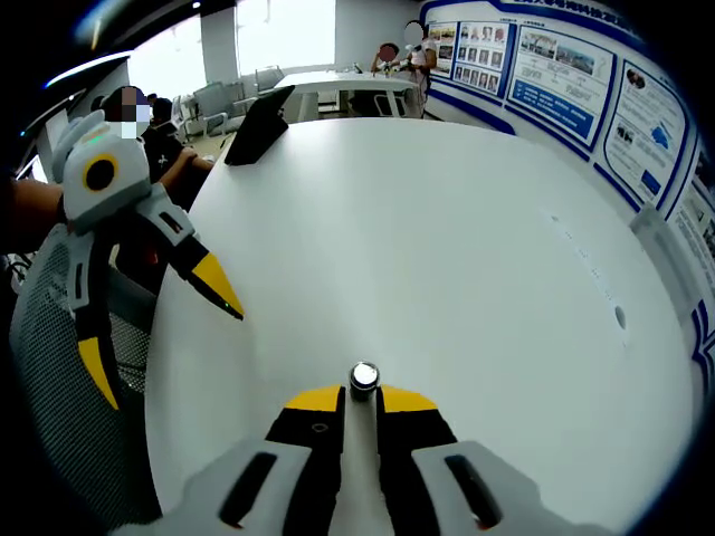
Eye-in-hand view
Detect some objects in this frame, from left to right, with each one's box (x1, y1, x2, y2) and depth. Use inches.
white desk: [146, 118, 693, 535], 8.8 in
gray office chair: [194, 83, 256, 136], 56.9 in
white desk: [276, 71, 417, 122], 53.2 in

